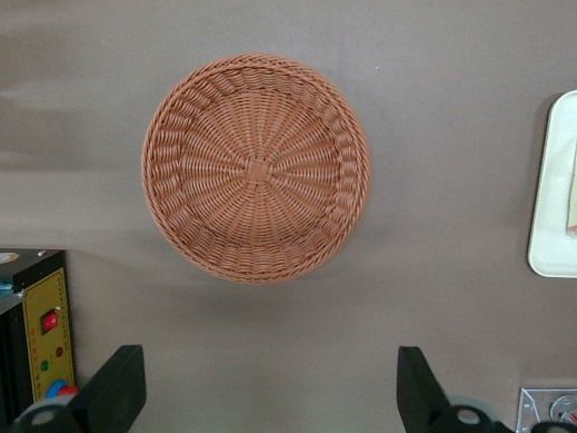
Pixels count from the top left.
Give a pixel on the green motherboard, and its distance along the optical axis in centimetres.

not visible

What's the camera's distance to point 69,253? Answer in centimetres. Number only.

64.1

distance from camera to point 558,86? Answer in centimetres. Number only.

57.3

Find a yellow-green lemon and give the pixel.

not found

